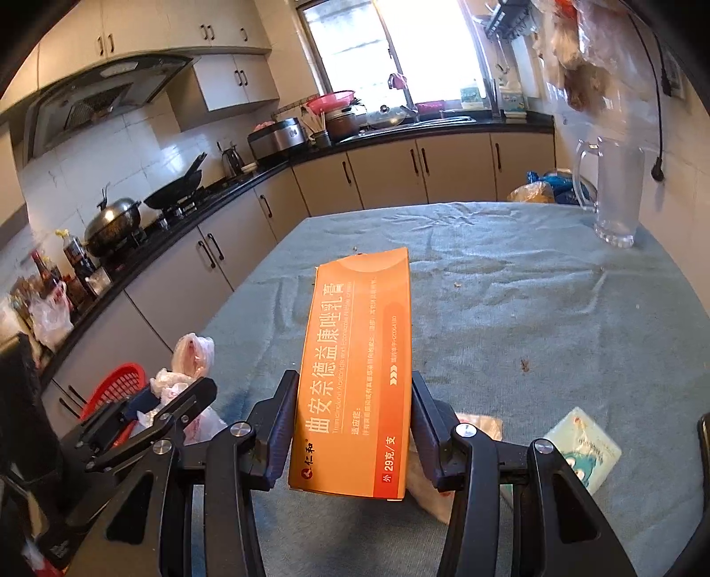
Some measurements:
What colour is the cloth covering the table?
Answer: Greyish blue
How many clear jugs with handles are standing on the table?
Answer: There is one clear jug on the table.
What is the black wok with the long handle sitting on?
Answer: The black wok is sitting on the stove.
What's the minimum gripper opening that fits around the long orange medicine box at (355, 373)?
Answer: 45 mm
